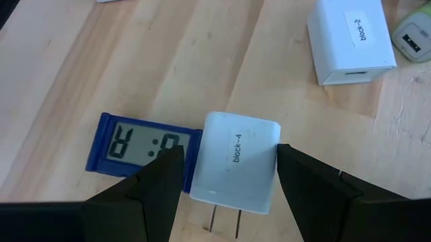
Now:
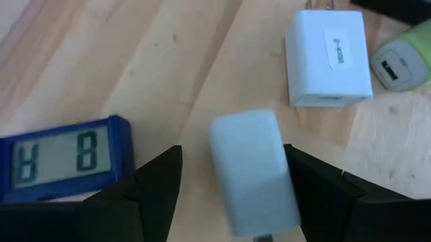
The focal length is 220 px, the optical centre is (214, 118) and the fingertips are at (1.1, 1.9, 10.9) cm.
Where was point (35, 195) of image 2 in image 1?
[119, 171]
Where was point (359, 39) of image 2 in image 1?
[378, 17]
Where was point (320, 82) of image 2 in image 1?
[346, 59]
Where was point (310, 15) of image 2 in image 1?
[331, 1]
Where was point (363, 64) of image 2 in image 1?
[385, 39]
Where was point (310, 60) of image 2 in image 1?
[334, 40]
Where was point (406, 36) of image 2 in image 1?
[423, 10]
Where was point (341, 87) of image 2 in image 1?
[366, 61]
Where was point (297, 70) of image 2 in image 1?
[323, 51]
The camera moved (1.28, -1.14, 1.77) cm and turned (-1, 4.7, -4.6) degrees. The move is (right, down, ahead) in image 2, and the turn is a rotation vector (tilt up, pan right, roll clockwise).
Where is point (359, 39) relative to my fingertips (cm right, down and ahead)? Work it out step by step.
Match in image 1: (378, 17)
Lens distortion: small
Corrected for the turn = (378, 17) rotated by (1, -4.7, 4.6) degrees = (360, 30)
Shift in y = 30 − 39 = -9 px, too small to triangulate
Estimated depth ≈ 10.8 cm
Right of the camera = (x − centre x) × depth / focal length = (359 − 214) × 10.8 / 220 = 7.1 cm
Down from the camera = (y − centre y) × depth / focal length = (39 − 118) × 10.8 / 220 = -3.9 cm
From the fingertips = (right, down, depth) − fingertips = (7.1, -3.9, 10.8) − (1.1, 1.9, 10.9) = (6.0, -5.8, -0.1) cm
Would closing now pinch that exact spot? no
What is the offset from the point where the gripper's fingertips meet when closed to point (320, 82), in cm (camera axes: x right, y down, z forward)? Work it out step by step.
Match in image 1: (346, 59)
Lens distortion: small
Corrected for the turn = (346, 59) rotated by (1, -4.7, 4.6) degrees = (327, 67)
Shift in y = 67 − 82 = -15 px
Pixels from centre = 67 − 118 = -51 px
Depth = (focal length × move down − pixels from centre × move ahead) / shift = (220 × (-1.14) − (-51) × 1.77) / (-15) = (-250.8 − (-90.27)) / (-15) = -160.53 / (-15) = 10.7 cm
Right of the camera = (x − centre x) × depth / focal length = (320 − 214) × 10.7 / 220 = 5.2 cm
Down from the camera = (y − centre y) × depth / focal length = (82 − 118) × 10.7 / 220 = -1.8 cm
From the fingertips = (right, down, depth) − fingertips = (5.2, -1.8, 10.7) − (1.1, 1.9, 10.9) = (4.1, -3.7, -0.2) cm
Would closing now pinch that exact spot? no
